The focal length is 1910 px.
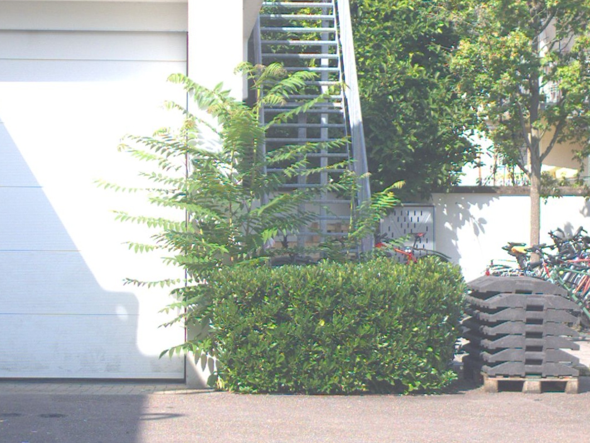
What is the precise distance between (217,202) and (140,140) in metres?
1.15

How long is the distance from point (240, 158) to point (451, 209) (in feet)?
37.6

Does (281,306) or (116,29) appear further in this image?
(116,29)

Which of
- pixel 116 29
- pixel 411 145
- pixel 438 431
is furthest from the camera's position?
pixel 411 145

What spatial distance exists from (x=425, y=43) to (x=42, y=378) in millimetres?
12180

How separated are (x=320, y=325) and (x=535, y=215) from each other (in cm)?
1414

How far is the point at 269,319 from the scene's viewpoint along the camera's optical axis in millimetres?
15845

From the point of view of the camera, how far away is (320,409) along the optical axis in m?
14.8

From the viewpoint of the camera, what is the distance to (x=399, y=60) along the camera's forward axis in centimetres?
2875

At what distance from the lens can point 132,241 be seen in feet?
60.6

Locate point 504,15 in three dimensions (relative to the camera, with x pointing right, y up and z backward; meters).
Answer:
(2.60, 2.54, -23.83)

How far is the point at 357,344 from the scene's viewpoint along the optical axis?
52.0 ft

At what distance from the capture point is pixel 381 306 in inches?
622

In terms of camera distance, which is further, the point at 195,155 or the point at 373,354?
the point at 195,155

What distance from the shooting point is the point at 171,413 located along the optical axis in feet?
47.1

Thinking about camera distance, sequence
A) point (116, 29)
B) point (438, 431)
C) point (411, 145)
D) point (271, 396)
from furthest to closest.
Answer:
point (411, 145) → point (116, 29) → point (271, 396) → point (438, 431)

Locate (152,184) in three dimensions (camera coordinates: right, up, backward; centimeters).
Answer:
(-138, 35, -1846)

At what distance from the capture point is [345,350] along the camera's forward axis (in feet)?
51.7

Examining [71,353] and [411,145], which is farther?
[411,145]

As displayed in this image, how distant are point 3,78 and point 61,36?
70cm

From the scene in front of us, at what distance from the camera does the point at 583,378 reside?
1635 cm

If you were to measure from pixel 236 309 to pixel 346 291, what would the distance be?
932 mm

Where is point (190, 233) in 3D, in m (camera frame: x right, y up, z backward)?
(-0.96, -0.11, -17.60)
